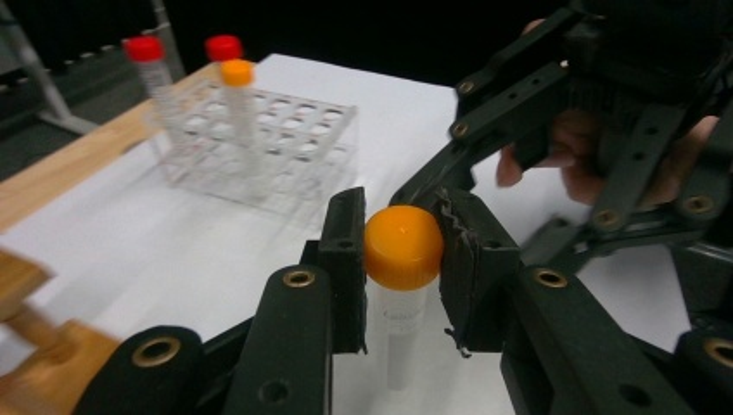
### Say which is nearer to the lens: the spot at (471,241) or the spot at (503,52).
the spot at (471,241)

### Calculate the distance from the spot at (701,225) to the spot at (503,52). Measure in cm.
9.8 cm

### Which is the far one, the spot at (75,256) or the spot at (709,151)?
the spot at (75,256)

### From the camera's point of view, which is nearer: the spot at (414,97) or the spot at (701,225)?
the spot at (701,225)

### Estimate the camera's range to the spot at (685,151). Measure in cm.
13.3 cm

